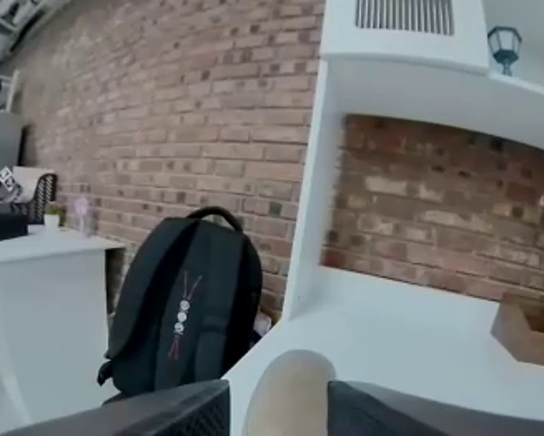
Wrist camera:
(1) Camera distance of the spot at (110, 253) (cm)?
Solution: Roughly 107.4 centimeters
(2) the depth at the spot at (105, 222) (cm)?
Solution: Roughly 108.9 centimeters
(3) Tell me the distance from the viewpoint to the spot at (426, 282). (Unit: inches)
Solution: Roughly 24.7 inches
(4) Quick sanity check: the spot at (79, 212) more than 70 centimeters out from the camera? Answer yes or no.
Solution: Yes
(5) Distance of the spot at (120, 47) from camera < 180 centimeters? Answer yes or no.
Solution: Yes
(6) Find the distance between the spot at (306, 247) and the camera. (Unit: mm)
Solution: Roughly 495 millimeters
